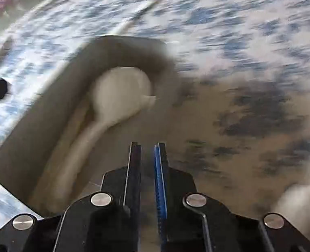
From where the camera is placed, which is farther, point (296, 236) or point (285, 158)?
point (285, 158)

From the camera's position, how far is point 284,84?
256mm

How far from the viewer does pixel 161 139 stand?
0.811 ft

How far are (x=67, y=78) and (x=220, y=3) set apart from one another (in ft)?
0.987

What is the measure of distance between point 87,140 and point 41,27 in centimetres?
37.7

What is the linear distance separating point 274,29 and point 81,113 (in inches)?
11.67

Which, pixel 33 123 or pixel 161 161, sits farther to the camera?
pixel 33 123

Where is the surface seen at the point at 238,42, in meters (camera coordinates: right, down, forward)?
(0.117, -0.112, 0.318)

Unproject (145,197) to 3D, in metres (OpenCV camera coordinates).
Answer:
(-0.008, 0.061, 0.209)

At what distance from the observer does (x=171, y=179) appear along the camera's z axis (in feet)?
0.307

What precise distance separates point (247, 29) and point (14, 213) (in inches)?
15.10

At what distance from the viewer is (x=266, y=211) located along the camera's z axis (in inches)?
7.14

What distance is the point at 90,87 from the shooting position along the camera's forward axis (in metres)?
0.308

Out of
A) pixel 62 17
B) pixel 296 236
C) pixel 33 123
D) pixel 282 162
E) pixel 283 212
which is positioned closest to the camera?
pixel 296 236

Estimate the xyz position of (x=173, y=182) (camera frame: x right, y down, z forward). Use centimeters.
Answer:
(0.7, 2.1, 9.2)

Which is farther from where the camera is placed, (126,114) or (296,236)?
(126,114)

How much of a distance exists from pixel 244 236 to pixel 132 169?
0.167ft

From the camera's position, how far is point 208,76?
28.9 centimetres

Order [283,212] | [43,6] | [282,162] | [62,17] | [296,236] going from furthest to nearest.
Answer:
1. [43,6]
2. [62,17]
3. [282,162]
4. [283,212]
5. [296,236]

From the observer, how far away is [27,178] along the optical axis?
241 millimetres

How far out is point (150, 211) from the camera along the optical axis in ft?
0.663

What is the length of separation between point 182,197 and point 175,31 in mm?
327

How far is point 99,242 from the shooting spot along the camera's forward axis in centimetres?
6.9
